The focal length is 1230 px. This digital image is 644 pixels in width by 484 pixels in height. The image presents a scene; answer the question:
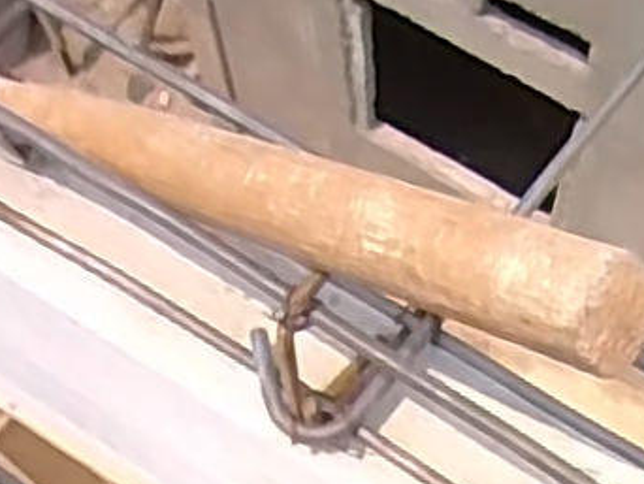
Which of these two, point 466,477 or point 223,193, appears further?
point 466,477

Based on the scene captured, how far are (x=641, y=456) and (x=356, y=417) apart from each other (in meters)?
0.102

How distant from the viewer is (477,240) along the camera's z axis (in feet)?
0.980

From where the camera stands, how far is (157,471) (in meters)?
0.884

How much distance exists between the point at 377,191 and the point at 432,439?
0.157m

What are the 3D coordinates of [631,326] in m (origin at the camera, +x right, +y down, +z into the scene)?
(0.074, 0.020, 0.290)

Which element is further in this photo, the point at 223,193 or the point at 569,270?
the point at 223,193

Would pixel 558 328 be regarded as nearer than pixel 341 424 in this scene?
Yes

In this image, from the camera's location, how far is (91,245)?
48.8cm

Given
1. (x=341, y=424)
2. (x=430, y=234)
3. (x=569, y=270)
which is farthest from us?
(x=341, y=424)

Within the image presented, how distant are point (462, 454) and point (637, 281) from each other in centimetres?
18.0

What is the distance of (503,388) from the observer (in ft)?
1.469

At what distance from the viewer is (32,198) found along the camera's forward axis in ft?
1.662

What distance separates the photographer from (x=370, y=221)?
0.323m

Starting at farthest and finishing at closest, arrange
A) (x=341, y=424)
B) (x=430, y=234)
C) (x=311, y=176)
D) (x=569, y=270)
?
(x=341, y=424), (x=311, y=176), (x=430, y=234), (x=569, y=270)

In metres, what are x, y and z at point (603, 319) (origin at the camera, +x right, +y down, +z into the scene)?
(0.065, 0.018, 0.282)

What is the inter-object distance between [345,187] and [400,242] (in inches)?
1.06

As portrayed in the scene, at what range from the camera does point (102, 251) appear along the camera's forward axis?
19.23 inches

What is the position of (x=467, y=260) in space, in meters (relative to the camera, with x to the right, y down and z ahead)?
(0.036, 0.005, 0.298)

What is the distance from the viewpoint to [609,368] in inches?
11.33

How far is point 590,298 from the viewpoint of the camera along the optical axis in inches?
10.89

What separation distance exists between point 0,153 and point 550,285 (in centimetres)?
29.9

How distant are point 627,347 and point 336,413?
0.166 metres
